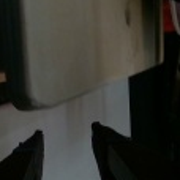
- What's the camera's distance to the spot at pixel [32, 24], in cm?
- 6.8cm
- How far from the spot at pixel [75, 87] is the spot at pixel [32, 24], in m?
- 0.026m
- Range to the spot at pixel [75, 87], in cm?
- 8.7cm
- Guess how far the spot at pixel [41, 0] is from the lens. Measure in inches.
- 2.8in
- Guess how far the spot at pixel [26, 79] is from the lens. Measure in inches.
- 2.6in
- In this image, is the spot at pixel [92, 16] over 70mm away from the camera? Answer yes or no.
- Yes
